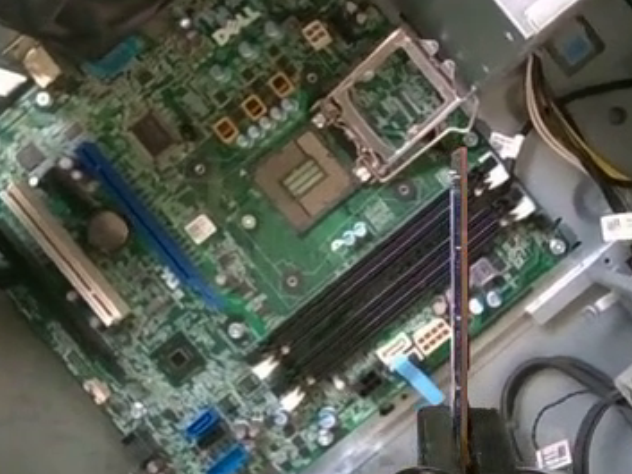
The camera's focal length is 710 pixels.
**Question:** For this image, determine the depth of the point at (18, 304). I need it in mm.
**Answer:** 390 millimetres.

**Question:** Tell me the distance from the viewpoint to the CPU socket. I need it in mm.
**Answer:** 362 millimetres.

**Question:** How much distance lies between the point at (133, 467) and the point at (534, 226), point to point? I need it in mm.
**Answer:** 239 millimetres.

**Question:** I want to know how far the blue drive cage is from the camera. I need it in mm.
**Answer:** This photo doesn't show any blue drive cage.

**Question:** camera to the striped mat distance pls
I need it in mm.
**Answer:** I don't see the striped mat anywhere in the frame.

